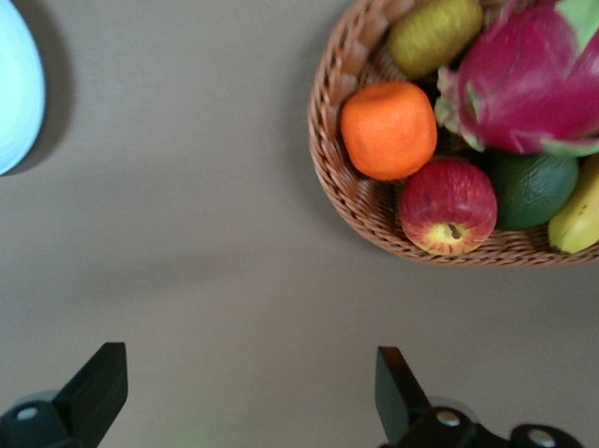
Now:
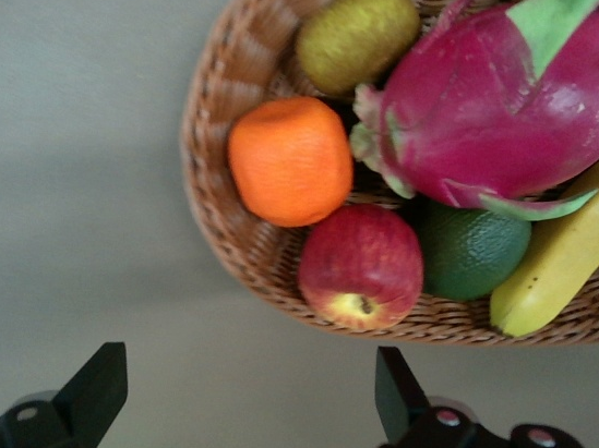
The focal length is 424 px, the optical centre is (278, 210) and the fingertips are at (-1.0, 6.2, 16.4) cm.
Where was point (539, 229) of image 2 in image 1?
[585, 167]
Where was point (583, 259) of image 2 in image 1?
out of view
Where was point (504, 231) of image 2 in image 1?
[558, 170]
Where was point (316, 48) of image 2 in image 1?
[409, 43]
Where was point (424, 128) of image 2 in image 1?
[497, 94]
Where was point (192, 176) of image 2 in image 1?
[317, 146]
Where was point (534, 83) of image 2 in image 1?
[579, 54]
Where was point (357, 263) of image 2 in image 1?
[451, 198]
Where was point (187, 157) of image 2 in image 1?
[313, 132]
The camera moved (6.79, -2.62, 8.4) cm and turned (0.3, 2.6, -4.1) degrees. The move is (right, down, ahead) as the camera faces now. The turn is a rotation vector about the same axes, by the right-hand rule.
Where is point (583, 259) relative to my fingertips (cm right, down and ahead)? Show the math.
In image 1: out of view, so can't triangulate
Depth by eye ~ 25.3 cm
Right of the camera ~ 18.4 cm
Down from the camera ~ 3.0 cm
Offset = (right, down, depth) - fingertips = (18.4, 3.0, 25.3) - (-1.0, 6.2, 16.4) = (19.4, -3.2, 8.9) cm
Between the fingers? no
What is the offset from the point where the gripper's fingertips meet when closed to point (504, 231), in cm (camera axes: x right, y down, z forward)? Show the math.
In image 1: (558, 170)
Lens distortion: small
Corrected for the turn = (558, 170) rotated by (-0.3, -2.6, 4.1) degrees = (533, 192)
Disparity in y = 192 - 231 = -39 px
Pixels from centre = 192 - 210 = -18 px
Depth = (focal length * move down - pixels from centre * move ahead) / disparity = (424 * (-2.62) - (-18) * 8.4) / (-39) = (-1110.88 - (-151.2)) / (-39) = -959.68 / (-39) = 24.6 cm
Right of the camera = (x - centre x) * depth / focal length = (504 - 278) * 24.6 / 424 = 13.1 cm
Down from the camera = (y - centre y) * depth / focal length = (231 - 210) * 24.6 / 424 = 1.2 cm
Offset = (right, down, depth) - fingertips = (13.1, 1.2, 24.6) - (-1.0, 6.2, 16.4) = (14.1, -5.0, 8.2) cm
Between the fingers? no
